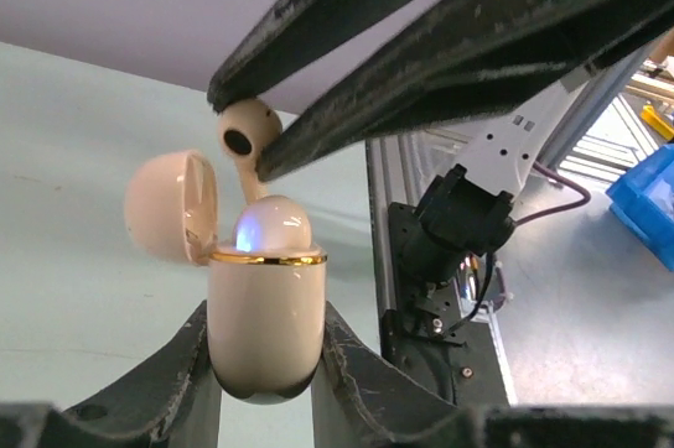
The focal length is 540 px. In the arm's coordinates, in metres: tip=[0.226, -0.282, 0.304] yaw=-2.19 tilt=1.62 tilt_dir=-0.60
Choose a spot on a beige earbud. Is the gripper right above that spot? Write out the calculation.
Beige earbud: at (248, 120)
Going straight down, the gripper lands: below the image
Offset right in the image ~ -0.016 m
Offset up in the image ~ 0.014 m
Image right, in the arm's axes = (cos(yaw), sin(yaw)) = (cos(-2.19), sin(-2.19)) = (-0.580, -0.814)
Image up, in the arm's axes = (-sin(yaw), cos(yaw)) = (0.814, -0.580)
Move = offset right * image right + offset up * image up = -0.016 * (-0.580, -0.814) + 0.014 * (0.814, -0.580) = (0.021, 0.005) m
Goal = tip + move = (0.226, -0.282) + (0.021, 0.005) = (0.247, -0.277) m
Distance to move = sqrt(0.021**2 + 0.005**2) = 0.022 m
Lined up (within 0.02 m)? 0.022 >= 0.02, so no
